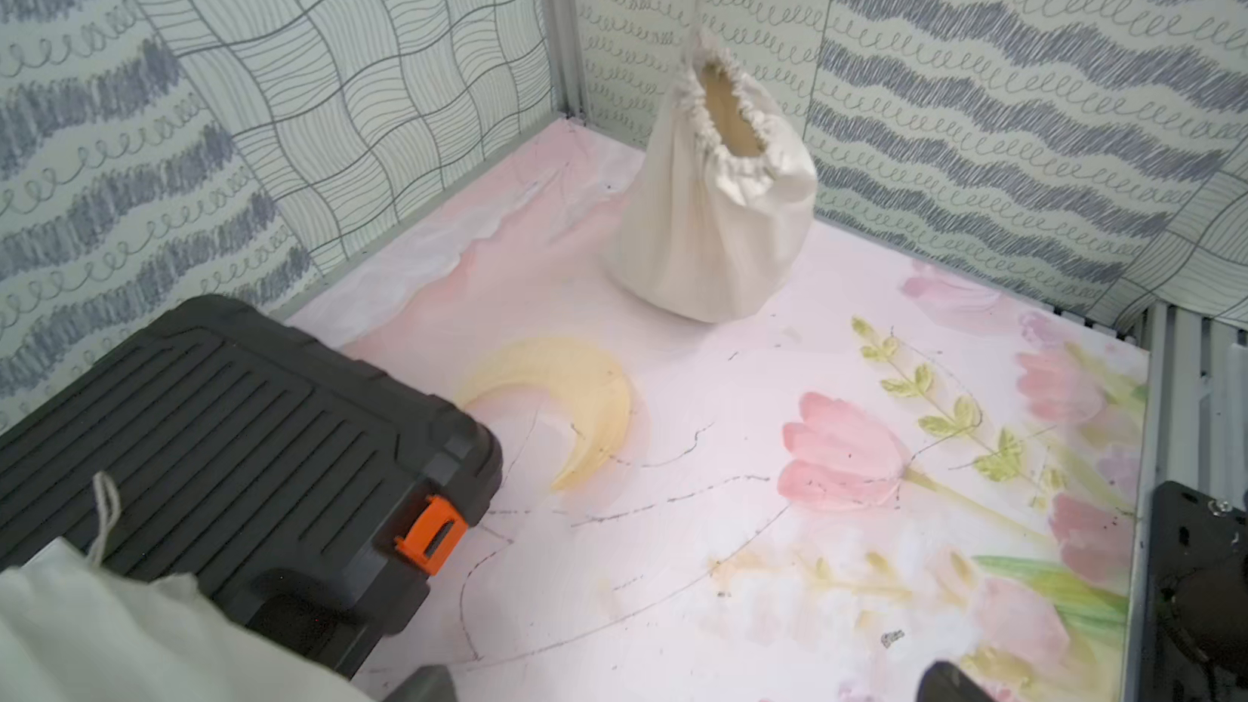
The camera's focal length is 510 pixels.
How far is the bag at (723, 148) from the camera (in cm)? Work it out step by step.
Physical size ≈ 12.0 cm
Endpoints: (654, 126), (816, 179)
Size in pixels = √((816 - 654)² + (179 - 126)²) = 170 px
Distance from the camera = focal length · physical size / size in pixels = 510 · 12.0 / 170 = 36.0 cm
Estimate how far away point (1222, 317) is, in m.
0.491
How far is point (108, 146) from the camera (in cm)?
35.3
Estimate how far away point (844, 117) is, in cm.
54.9
